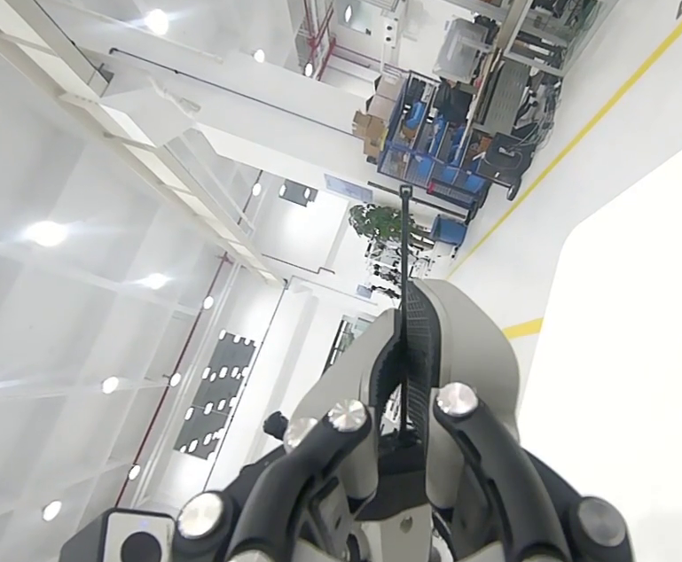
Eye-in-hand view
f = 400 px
Input: Work out whether the spot at pixel (615, 23) or the spot at pixel (41, 445) is the more distant one.
Output: The spot at pixel (41, 445).
Input: Estimate depth: the spot at pixel (321, 547).
Output: Around 3 in.
Input: How much distance separates the camera from the spot at pixel (342, 520)?
Output: Around 3 in.
Input: Verify: the spot at pixel (484, 534) has smaller depth from the camera than the spot at pixel (40, 331). Return a boolean.
Output: True
Input: The spot at pixel (40, 331) is how far from the spot at pixel (41, 445)?
Output: Around 59 in.
Input: Give the 3D distance separating the spot at pixel (200, 523) and the spot at pixel (615, 23).
Output: Around 149 in.
Input: What's the distance from my viewpoint to the spot at pixel (200, 523)?
Output: Around 3 in.
